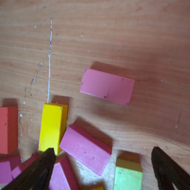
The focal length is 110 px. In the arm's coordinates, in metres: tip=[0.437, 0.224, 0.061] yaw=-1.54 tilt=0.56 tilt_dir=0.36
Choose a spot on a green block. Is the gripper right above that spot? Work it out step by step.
Green block: at (128, 174)
Spot straight below the gripper: (111, 137)
Offset right in the picture ≈ 0.020 m
Offset up in the picture ≈ -0.032 m
Picture right, in the arm's axes = (cos(yaw), sin(yaw)) = (cos(-1.54), sin(-1.54)) = (0.031, -1.000)
Picture up, in the arm's axes = (-sin(yaw), cos(yaw)) = (1.000, 0.031)
Move = offset right * picture right + offset up * picture up = 0.020 * (0.031, -1.000) + (-0.032) * (1.000, 0.031) = (-0.031, -0.021) m
New position = tip + move = (0.437, 0.224) + (-0.031, -0.021) = (0.406, 0.203) m
Length of the move = sqrt((-0.031)^2 + (-0.021)^2) = 0.037 m
Lined up (within 0.02 m)? 0.037 >= 0.02, so no
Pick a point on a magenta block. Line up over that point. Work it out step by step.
Magenta block: at (85, 148)
Spot straight below the gripper: (111, 137)
Offset right in the picture ≈ -0.029 m
Offset up in the picture ≈ -0.008 m
Picture right, in the arm's axes = (cos(yaw), sin(yaw)) = (cos(-1.54), sin(-1.54)) = (0.031, -1.000)
Picture up, in the arm's axes = (-sin(yaw), cos(yaw)) = (1.000, 0.031)
Move = offset right * picture right + offset up * picture up = -0.029 * (0.031, -1.000) + (-0.008) * (1.000, 0.031) = (-0.009, 0.029) m
New position = tip + move = (0.437, 0.224) + (-0.009, 0.029) = (0.428, 0.253) m
Length of the move = sqrt((-0.009)^2 + 0.029^2) = 0.030 m
Lined up before the move (within 0.02 m)? 0.030 >= 0.02, so no
